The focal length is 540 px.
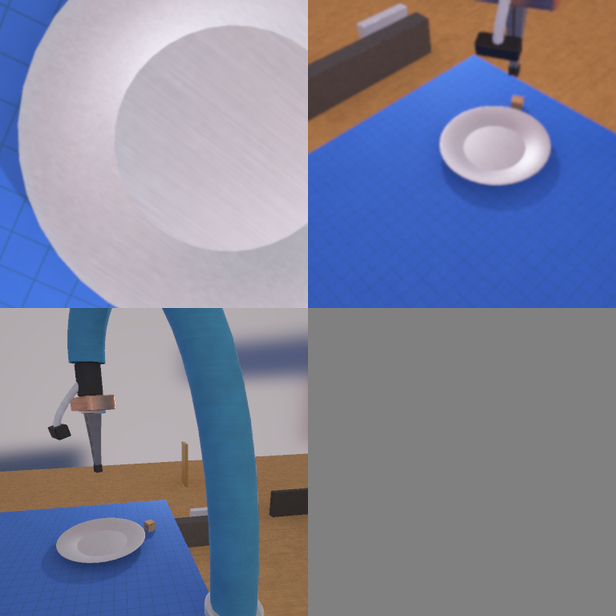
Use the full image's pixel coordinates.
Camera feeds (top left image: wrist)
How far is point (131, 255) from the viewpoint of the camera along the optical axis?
0.286 metres

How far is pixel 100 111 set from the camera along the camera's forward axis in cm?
26.8

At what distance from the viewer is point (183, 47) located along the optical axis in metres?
0.260

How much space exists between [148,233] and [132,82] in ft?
0.266

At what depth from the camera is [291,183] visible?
27.6cm

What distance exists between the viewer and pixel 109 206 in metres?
0.281

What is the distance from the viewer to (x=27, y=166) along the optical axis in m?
0.268

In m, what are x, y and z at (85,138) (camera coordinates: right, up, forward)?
(-0.034, 0.008, 0.271)

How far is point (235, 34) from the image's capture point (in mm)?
256

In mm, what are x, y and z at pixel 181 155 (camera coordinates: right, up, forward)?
(14, -1, 275)

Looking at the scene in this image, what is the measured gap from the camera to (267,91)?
26.3 cm
